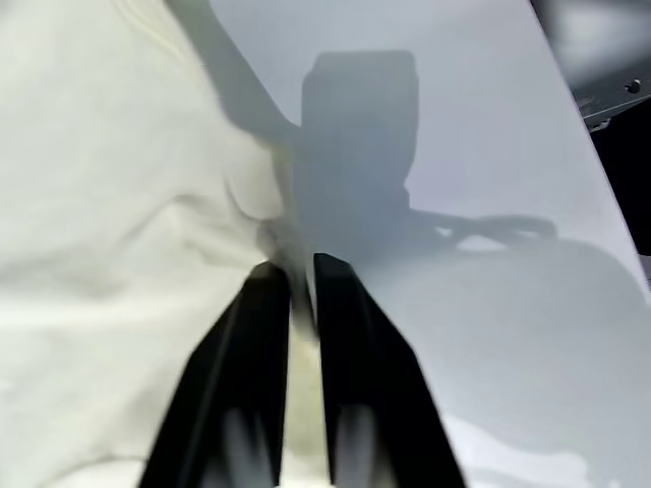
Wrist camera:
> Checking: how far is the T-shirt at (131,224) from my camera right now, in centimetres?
12.3 centimetres
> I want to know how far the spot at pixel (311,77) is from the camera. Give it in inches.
4.9 inches
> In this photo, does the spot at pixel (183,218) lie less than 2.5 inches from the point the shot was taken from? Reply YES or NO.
NO
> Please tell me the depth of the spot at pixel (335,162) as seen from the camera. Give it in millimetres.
121 millimetres
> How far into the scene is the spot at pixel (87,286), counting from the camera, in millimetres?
125 millimetres
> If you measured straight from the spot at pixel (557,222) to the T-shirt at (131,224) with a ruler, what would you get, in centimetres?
16.0 centimetres
